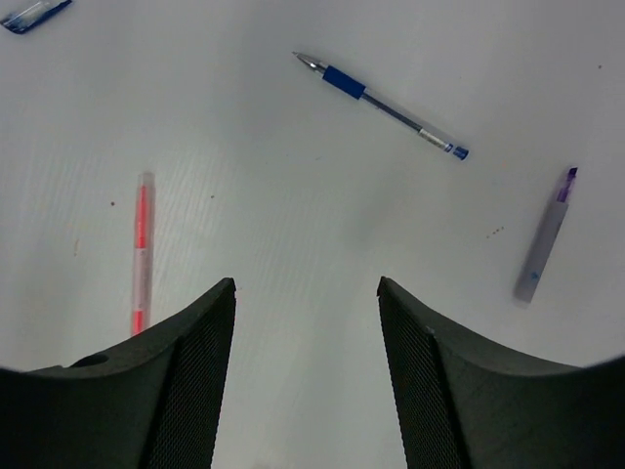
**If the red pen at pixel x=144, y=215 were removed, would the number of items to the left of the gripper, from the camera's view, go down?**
Yes.

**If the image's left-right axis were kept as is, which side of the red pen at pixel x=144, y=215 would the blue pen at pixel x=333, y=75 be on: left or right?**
Right.

